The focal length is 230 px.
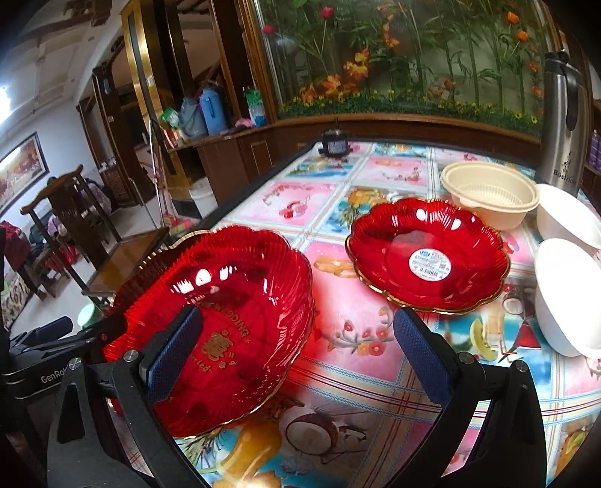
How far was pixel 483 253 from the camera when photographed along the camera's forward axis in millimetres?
173

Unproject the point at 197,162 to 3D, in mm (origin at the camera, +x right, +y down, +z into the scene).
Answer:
(-885, -743, 1831)

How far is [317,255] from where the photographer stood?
0.806 ft

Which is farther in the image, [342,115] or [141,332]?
[342,115]

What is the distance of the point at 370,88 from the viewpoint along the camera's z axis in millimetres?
964

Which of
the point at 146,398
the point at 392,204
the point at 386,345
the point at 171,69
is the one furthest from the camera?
the point at 171,69

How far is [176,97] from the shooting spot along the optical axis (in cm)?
152.2

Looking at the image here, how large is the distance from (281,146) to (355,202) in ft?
3.87

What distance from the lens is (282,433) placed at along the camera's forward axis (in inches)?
4.54

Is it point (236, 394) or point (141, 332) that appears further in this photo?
point (141, 332)

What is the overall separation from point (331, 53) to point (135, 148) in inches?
138.17

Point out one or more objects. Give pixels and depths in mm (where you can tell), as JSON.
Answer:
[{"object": "table", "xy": [376, 360], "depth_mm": 145}, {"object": "large red fluted plate", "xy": [233, 319], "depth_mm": 189}, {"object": "smaller red plate", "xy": [428, 255], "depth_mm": 210}, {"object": "beige bowl", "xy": [488, 199]}, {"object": "steel thermos", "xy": [564, 124]}]

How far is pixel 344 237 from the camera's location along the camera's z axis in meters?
0.26

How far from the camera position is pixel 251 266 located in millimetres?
226

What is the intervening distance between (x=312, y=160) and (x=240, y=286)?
0.37m

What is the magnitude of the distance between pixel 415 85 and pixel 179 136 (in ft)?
5.44

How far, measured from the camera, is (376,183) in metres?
0.35

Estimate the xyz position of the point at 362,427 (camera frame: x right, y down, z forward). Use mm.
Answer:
(41, 114, 109)
